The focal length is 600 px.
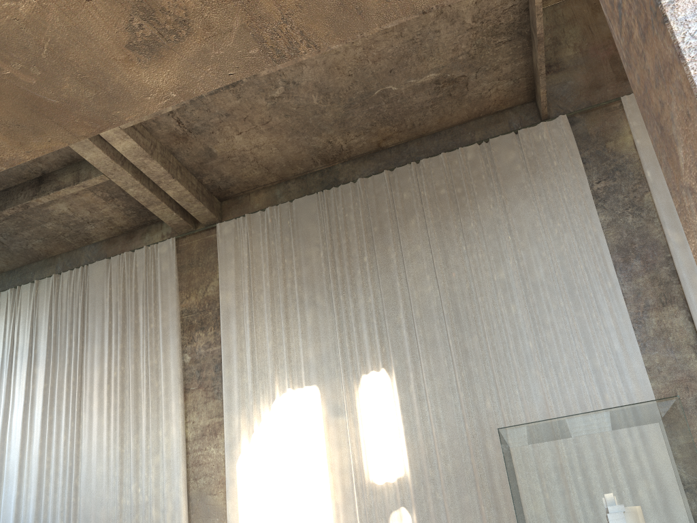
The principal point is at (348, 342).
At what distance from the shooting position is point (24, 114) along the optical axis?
3.65 m

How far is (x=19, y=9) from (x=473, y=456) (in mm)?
8785

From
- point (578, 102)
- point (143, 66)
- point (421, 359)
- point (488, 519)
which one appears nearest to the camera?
point (143, 66)

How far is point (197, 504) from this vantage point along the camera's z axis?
11.8 m

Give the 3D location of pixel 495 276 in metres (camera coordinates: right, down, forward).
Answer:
(2.69, -1.21, 10.97)

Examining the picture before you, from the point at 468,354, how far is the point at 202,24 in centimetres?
827

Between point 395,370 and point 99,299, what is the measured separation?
7.53 metres

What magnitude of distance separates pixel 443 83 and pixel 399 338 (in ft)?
16.1

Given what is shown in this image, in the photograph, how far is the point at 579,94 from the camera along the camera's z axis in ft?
38.5

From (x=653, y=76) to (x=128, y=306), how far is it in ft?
42.5

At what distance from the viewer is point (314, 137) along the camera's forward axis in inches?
483

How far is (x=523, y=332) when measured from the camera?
34.6ft

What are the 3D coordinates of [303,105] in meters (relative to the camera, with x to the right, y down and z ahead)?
(-0.85, -4.52, 11.40)

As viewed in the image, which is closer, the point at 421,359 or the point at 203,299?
the point at 421,359

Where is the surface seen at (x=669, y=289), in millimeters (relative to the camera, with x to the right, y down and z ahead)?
(5402, -886, 10069)

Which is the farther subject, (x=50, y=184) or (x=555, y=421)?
(x=555, y=421)

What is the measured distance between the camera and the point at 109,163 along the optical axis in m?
11.5

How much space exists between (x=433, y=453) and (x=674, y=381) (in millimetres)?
4061

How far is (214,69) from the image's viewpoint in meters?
3.50

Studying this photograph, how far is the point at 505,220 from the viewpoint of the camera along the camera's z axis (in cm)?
1129

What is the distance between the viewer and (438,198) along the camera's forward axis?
11.9 m

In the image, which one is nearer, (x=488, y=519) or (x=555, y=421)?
(x=488, y=519)

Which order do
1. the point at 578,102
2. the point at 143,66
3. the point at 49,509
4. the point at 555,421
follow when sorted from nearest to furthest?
the point at 143,66
the point at 578,102
the point at 49,509
the point at 555,421
